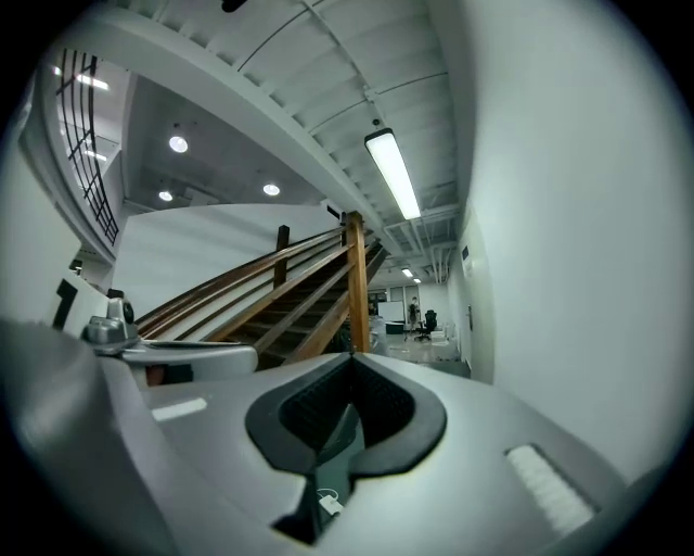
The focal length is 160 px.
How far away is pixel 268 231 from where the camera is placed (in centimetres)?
231.8

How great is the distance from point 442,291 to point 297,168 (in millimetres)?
5542

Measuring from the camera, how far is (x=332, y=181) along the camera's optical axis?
1.310m

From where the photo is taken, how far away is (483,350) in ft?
4.043

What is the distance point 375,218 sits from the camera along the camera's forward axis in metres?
2.082

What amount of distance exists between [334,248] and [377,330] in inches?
92.89

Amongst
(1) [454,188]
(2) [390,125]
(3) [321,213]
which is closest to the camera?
(2) [390,125]

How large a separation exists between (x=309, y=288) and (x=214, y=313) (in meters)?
1.234

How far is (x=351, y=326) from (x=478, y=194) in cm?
155.7

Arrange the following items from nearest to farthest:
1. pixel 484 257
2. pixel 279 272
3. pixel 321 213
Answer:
1. pixel 484 257
2. pixel 279 272
3. pixel 321 213

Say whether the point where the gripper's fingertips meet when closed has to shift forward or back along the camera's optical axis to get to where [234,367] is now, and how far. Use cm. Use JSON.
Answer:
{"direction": "back", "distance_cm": 2.1}

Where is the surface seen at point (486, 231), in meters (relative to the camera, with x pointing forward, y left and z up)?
(1.002, -1.005, 0.317)

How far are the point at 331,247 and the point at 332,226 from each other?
22.72 inches

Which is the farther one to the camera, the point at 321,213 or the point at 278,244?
the point at 321,213

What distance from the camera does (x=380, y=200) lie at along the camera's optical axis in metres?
1.938

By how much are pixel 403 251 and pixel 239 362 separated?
3.516 meters

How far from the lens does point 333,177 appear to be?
4.158 feet

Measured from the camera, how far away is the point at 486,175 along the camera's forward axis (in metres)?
0.735

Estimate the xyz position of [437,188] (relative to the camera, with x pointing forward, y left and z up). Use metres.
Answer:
(1.651, -0.996, 0.997)

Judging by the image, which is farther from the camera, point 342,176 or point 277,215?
point 277,215

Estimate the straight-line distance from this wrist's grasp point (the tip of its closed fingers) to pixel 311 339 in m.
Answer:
1.112

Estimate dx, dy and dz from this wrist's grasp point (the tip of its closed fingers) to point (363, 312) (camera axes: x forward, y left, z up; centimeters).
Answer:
(145.0, -12.4, -31.3)

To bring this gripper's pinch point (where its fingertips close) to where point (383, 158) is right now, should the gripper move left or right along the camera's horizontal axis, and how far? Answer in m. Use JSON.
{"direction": "right", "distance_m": 0.219}

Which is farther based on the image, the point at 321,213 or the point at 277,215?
the point at 321,213

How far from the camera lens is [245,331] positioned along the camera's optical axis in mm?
1601

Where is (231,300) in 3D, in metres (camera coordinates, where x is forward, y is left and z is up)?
(1.716, 1.457, -0.315)

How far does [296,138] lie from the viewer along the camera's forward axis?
34.90 inches
